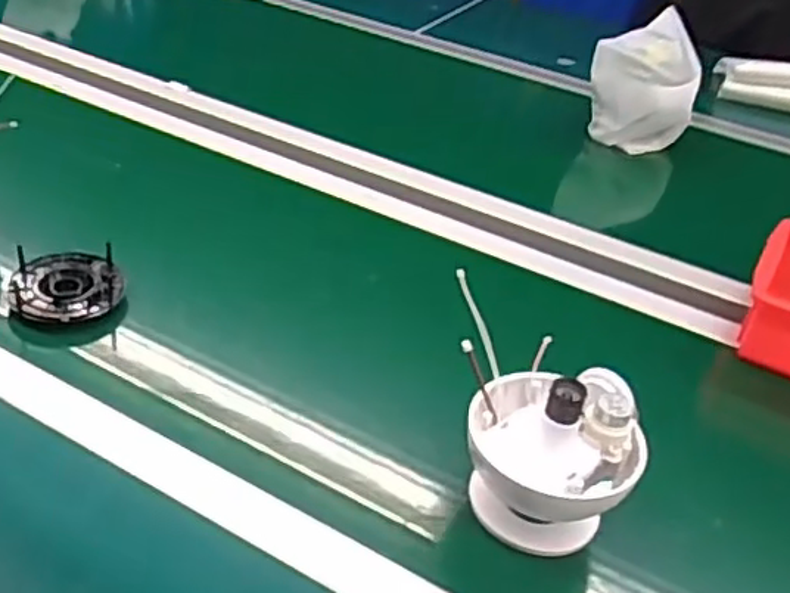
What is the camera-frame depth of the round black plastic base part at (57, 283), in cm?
76.6
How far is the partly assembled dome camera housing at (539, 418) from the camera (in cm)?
60.6
